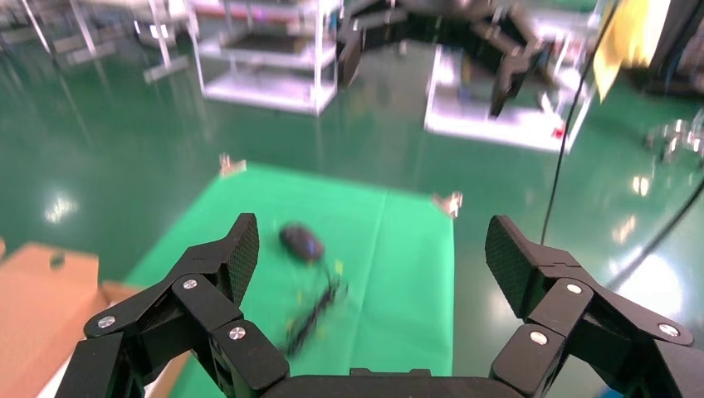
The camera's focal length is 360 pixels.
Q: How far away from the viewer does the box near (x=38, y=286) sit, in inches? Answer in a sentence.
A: In camera coordinates, the box near (x=38, y=286) has a depth of 22.6 inches.
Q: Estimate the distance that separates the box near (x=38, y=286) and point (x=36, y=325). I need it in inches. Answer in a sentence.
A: The distance of the box near (x=38, y=286) from point (x=36, y=325) is about 3.2 inches.
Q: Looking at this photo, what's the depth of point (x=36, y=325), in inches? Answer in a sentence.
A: Seen from the camera, point (x=36, y=325) lies at a depth of 20.5 inches.
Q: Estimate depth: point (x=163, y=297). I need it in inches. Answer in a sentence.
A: Looking through the camera, point (x=163, y=297) is about 4.1 inches away.
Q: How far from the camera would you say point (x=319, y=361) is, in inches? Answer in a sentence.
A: Point (x=319, y=361) appears at a camera distance of 21.1 inches.
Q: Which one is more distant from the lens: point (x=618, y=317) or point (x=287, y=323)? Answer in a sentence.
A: In terms of distance to the camera, between point (x=618, y=317) and point (x=287, y=323) the larger belongs to point (x=287, y=323).
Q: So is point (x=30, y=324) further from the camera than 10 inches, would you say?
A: Yes.
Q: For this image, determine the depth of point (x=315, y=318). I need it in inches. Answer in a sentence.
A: Looking through the camera, point (x=315, y=318) is about 23.1 inches away.
